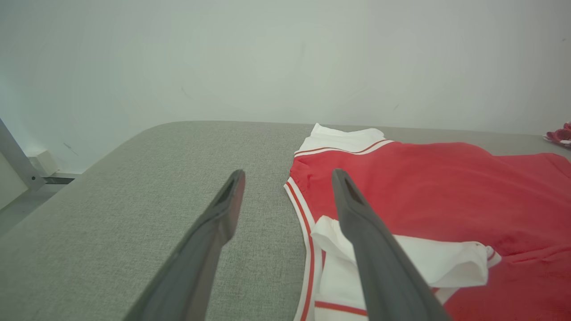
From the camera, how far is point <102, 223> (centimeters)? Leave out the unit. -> 22.6
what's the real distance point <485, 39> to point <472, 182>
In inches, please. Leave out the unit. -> 19.0
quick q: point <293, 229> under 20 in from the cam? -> yes
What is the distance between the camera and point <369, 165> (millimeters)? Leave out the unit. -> 301
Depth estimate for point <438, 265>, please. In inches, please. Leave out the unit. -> 6.0
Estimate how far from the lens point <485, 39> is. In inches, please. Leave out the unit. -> 19.8
